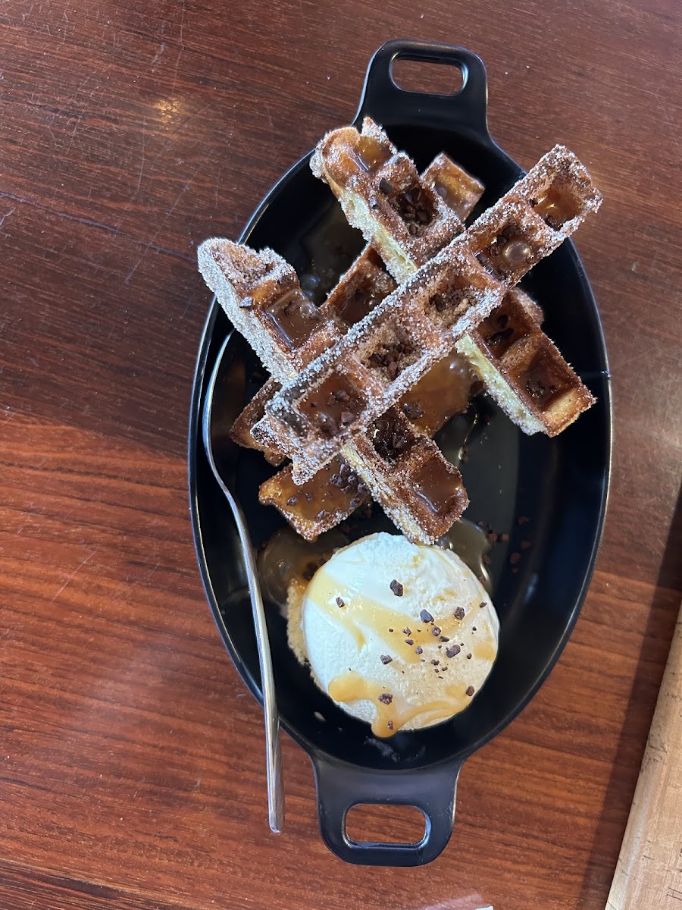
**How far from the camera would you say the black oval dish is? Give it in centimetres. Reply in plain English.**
Seen from the camera, the black oval dish lies at a depth of 26.6 cm.

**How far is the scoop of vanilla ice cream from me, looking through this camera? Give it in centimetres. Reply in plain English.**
The camera sees the scoop of vanilla ice cream at a depth of 24.1 cm.

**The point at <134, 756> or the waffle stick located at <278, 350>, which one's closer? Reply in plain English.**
Depth-wise, of the waffle stick located at <278, 350> and the point at <134, 756>, the nearer is the waffle stick located at <278, 350>.

